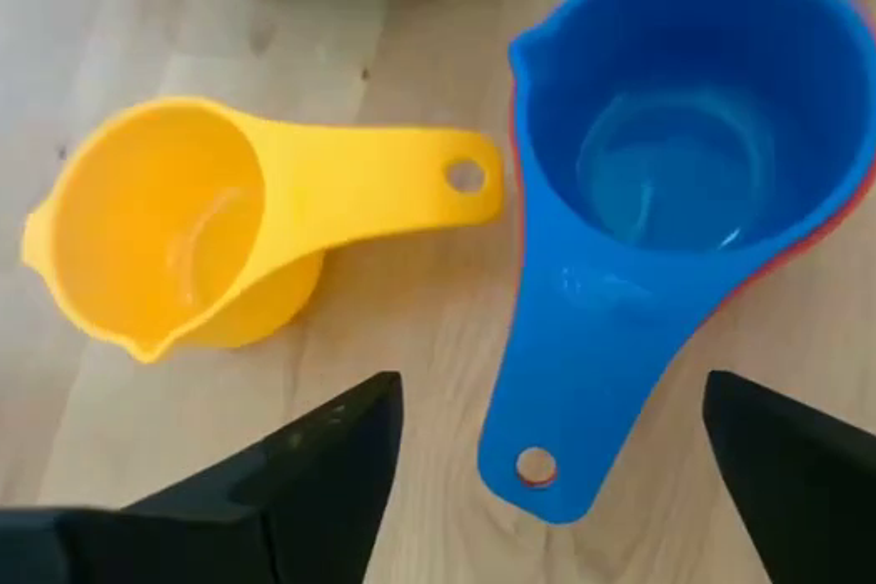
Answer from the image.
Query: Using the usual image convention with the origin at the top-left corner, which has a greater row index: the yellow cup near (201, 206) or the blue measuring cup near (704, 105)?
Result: the yellow cup
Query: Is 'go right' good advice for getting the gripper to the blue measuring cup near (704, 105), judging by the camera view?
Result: yes
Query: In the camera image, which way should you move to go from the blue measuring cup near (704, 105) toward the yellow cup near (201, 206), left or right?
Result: left
